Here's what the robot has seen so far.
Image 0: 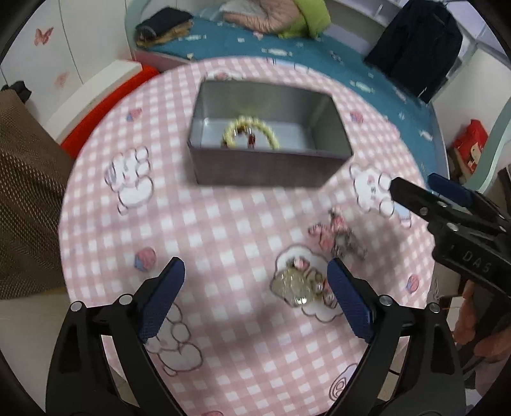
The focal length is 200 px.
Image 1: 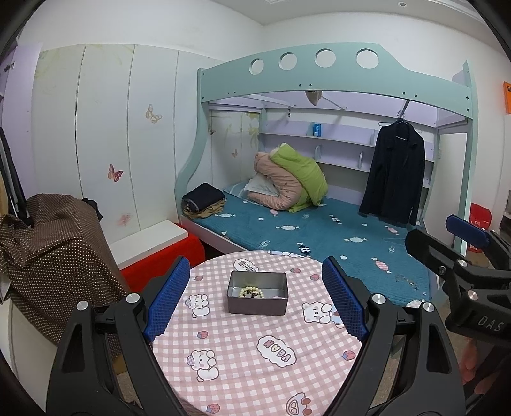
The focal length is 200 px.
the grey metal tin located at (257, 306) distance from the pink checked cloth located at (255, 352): 4.6 inches.
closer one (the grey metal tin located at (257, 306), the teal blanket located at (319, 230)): The grey metal tin.
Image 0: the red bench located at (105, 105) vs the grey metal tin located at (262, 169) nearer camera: The grey metal tin.
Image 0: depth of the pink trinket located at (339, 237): 7.9 inches.
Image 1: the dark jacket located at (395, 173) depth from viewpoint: 50.0 inches.
